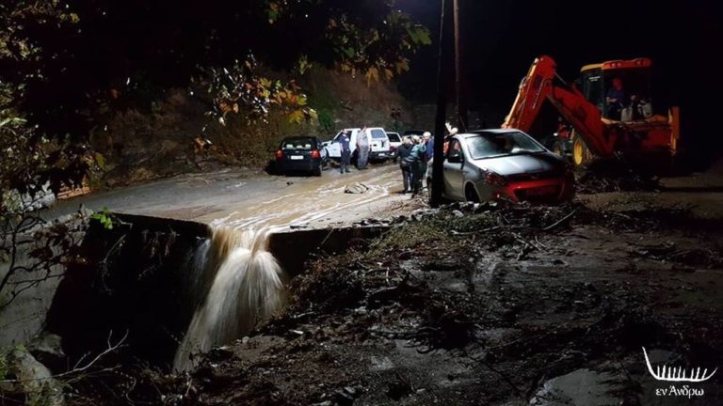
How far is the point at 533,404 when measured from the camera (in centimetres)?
375

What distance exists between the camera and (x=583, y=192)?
44.3 feet

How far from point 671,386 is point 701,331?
107 centimetres

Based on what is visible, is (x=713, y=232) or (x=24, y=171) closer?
(x=24, y=171)

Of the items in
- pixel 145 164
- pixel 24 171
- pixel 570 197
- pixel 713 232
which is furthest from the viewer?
pixel 145 164

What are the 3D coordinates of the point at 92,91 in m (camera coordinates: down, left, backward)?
(-0.65, 1.57, -3.07)

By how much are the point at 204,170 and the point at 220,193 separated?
6.09m

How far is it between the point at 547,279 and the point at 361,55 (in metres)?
3.73

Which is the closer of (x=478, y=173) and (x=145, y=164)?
(x=478, y=173)

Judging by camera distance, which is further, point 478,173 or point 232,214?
point 232,214

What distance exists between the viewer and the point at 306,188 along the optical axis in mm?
19234

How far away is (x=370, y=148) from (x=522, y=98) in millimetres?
12252

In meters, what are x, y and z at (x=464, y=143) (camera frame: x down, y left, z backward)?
(-1.34, -2.31, -11.76)

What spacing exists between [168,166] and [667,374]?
2321 cm

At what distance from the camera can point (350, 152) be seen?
24234mm

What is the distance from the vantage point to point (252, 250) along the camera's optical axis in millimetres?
11047

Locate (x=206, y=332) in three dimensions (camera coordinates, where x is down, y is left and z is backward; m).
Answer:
(2.63, 3.14, -10.64)

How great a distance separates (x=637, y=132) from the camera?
47.9 ft

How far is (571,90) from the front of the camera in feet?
45.9

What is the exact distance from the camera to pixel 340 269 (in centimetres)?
734

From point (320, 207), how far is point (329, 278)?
7.79m

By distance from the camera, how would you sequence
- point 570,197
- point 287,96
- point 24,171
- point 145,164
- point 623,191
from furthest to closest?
1. point 145,164
2. point 623,191
3. point 570,197
4. point 287,96
5. point 24,171

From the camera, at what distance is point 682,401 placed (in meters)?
3.52
